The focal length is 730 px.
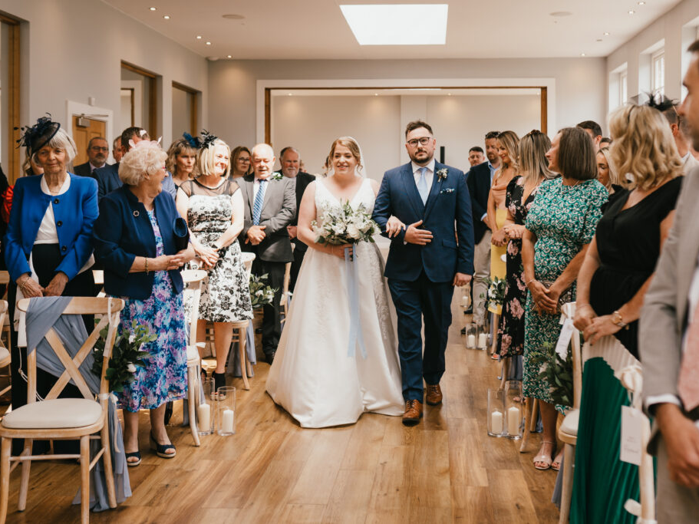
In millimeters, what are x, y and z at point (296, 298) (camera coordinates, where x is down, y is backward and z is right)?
(242, -4821, -349)

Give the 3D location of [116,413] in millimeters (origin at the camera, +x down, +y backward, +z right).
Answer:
(704, -3397, -1081)

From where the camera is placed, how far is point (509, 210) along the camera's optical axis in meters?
4.79

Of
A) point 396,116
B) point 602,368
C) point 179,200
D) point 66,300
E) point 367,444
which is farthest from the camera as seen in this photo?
point 396,116

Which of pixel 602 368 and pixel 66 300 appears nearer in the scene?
pixel 602 368

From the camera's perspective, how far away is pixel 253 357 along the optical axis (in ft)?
20.1

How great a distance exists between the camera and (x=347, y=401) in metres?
4.63

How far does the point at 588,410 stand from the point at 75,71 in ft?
26.6

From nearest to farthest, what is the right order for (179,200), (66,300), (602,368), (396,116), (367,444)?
(602,368) < (66,300) < (367,444) < (179,200) < (396,116)

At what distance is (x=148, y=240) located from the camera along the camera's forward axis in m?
3.79

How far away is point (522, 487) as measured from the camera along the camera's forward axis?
357 cm

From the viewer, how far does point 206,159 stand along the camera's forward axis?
5.17 metres

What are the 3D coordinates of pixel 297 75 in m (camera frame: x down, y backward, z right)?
(-3.59, -14.12, -1.01)

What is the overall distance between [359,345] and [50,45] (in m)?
5.80

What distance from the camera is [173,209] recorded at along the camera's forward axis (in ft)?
13.2

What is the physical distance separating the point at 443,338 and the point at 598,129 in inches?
127

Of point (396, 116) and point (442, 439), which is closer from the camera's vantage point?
point (442, 439)

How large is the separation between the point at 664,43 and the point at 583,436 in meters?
9.45

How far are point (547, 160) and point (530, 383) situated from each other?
1501 millimetres

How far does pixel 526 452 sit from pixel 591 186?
153 cm

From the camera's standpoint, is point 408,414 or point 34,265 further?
point 408,414

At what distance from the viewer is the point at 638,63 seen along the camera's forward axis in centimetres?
1167

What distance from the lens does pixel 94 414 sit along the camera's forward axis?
10.0 ft
